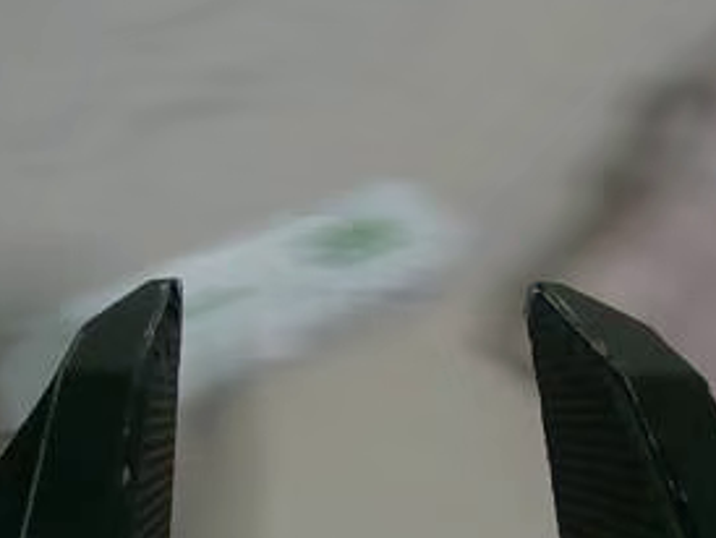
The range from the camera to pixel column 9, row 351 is 297mm.
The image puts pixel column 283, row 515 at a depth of 322mm.
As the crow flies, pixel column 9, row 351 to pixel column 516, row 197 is 183mm.
